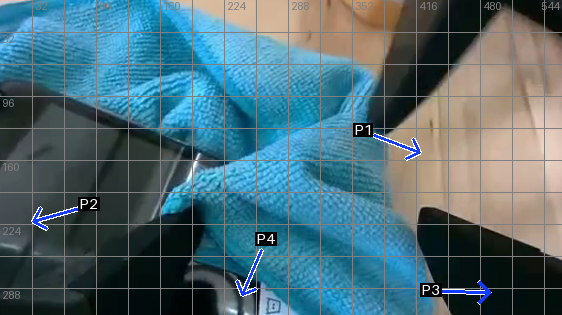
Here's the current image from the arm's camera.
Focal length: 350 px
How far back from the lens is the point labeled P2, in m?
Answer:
0.106
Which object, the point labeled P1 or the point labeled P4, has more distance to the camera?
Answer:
point labeled P1
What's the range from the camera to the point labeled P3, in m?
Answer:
0.077
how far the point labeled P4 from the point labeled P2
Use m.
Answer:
0.071
